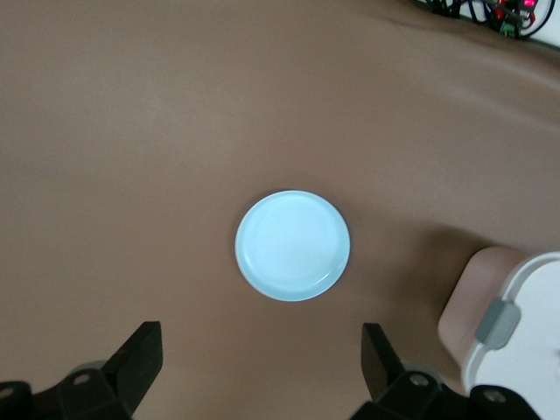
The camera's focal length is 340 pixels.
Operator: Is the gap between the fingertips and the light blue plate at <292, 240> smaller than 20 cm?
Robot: no
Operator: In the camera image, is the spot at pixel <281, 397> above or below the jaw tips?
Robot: below
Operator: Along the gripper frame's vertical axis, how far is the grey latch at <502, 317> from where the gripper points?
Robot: down by 93 mm
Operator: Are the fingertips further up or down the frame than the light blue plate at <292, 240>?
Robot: down
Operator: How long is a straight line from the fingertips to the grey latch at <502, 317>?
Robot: 401 mm
